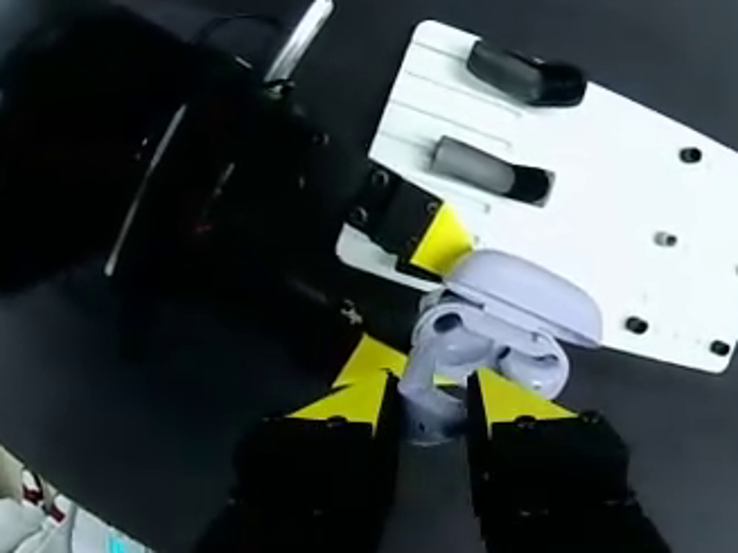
How far away from the viewer does the case at pixel (522, 292) sit? Use cm. No need to be exact. Answer in JSON.
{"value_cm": 12}
How far away from the viewer does the point at (671, 479) sit? Use cm. No need to be exact. Answer in JSON.
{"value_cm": 31}
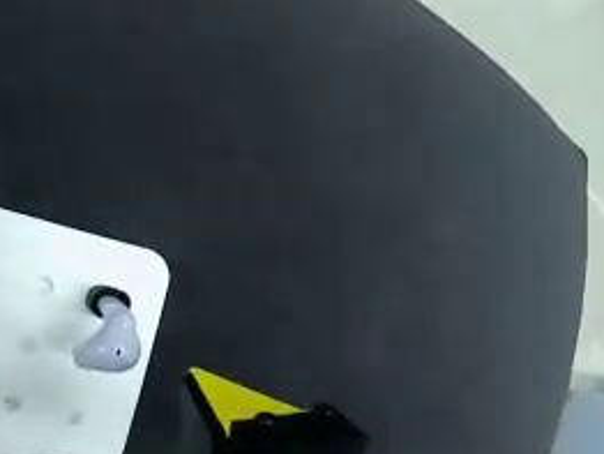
How far away from the viewer does the lavender earbud at pixel (109, 335) sit? Use cm. No need to be exact. Answer in JSON.
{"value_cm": 11}
How far away from the viewer does the point at (183, 314) sit? Use cm. No need to be exact. Answer in JSON.
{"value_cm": 17}
